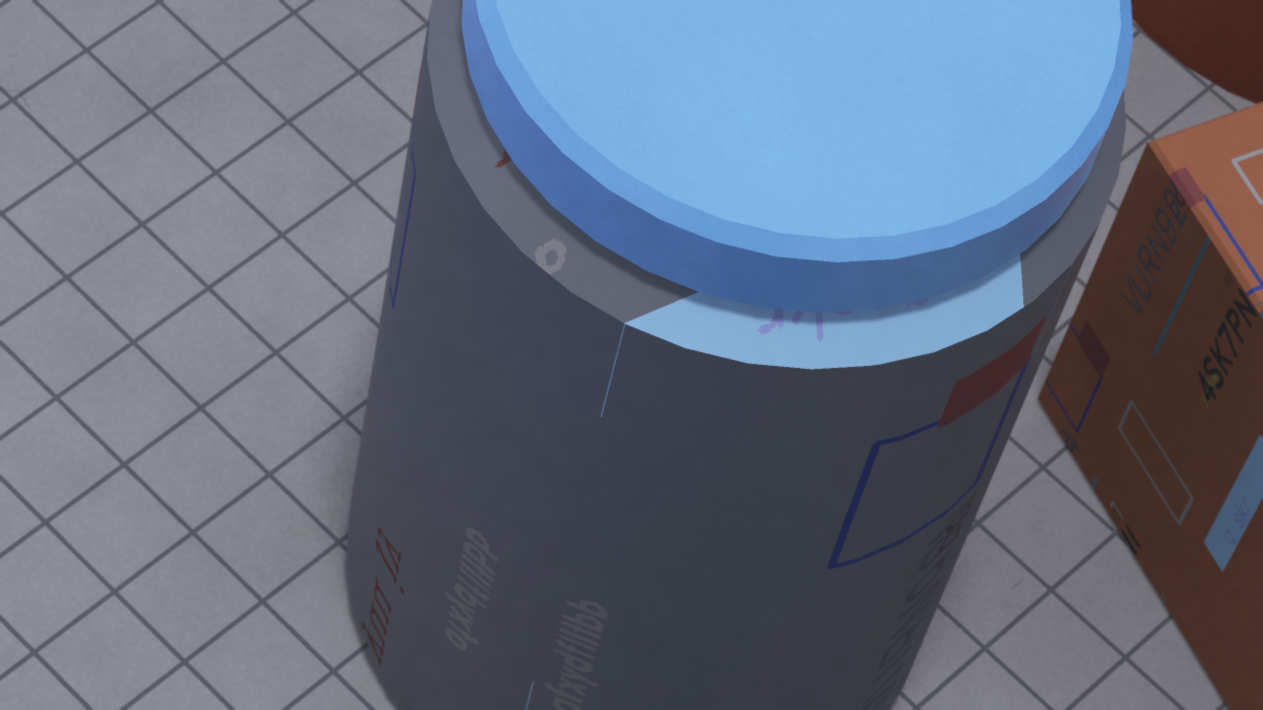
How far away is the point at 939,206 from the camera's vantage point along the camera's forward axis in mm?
476

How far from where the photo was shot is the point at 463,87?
497mm

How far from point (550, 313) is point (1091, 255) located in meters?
0.191

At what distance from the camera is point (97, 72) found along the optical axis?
656 millimetres

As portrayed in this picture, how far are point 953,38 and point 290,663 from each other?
0.168 m

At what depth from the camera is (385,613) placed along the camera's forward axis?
587 mm

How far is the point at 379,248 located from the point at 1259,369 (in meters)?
0.148

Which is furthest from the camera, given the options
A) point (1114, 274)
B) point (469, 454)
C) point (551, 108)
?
point (1114, 274)

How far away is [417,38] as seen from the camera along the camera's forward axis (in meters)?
0.668

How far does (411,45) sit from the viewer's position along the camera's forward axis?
0.667 meters

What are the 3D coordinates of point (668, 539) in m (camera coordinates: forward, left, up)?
(0.522, -0.005, -0.024)

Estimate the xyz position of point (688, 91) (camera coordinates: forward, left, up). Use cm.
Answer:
(48.0, -0.7, 3.1)

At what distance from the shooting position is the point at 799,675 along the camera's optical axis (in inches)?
22.01

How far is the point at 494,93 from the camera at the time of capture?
48.4 cm

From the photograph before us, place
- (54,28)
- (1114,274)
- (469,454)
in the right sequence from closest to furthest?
(469,454), (1114,274), (54,28)

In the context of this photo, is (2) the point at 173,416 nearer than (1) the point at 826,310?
No

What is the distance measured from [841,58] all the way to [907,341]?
35mm

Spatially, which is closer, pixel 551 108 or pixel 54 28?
pixel 551 108

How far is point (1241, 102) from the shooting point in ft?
2.249

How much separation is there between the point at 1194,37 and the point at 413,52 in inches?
5.19

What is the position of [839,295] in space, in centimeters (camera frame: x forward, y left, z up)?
(47.9, -2.5, 0.7)

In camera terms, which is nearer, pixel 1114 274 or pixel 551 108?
pixel 551 108

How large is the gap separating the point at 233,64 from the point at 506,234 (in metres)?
0.181
